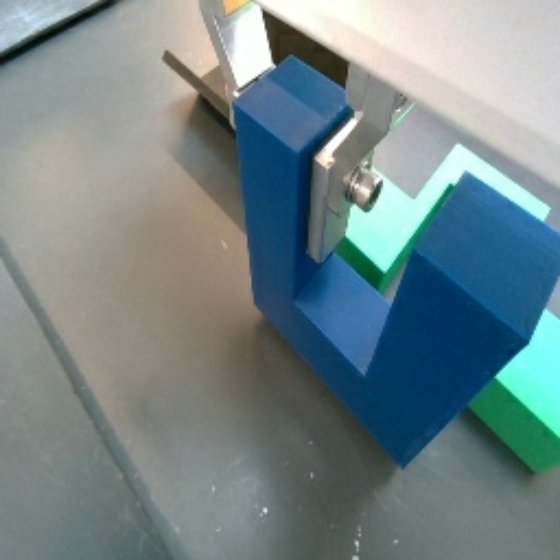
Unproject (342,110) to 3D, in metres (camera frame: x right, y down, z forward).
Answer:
(0.023, -0.042, 0.112)

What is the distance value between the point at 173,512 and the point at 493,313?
149 mm

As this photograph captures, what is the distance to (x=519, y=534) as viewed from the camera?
0.158 meters

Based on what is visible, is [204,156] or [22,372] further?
[204,156]

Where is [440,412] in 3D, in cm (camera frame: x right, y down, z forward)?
(5.6, 3.4, 11.4)

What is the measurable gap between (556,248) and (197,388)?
15.9 cm

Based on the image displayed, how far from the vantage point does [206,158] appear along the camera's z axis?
0.258 metres

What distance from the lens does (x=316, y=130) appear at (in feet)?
0.355

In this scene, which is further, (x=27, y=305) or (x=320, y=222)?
(x=27, y=305)

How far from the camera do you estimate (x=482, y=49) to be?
58 millimetres

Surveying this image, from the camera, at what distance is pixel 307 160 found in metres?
0.110

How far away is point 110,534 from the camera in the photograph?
139 millimetres

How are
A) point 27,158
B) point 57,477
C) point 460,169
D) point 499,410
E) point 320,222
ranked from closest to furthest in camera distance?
point 320,222, point 57,477, point 499,410, point 460,169, point 27,158

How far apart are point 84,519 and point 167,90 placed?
0.249m

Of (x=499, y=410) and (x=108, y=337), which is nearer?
(x=499, y=410)

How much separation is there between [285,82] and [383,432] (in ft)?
0.383

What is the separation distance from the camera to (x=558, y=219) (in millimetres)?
236

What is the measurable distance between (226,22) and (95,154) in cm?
18.4

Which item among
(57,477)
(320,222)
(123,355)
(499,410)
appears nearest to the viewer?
(320,222)

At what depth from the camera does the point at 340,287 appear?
159 millimetres

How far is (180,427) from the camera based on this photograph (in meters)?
0.177

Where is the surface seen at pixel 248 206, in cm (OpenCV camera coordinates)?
(-1.1, -2.3, 14.1)

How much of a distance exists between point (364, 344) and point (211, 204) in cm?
13.9
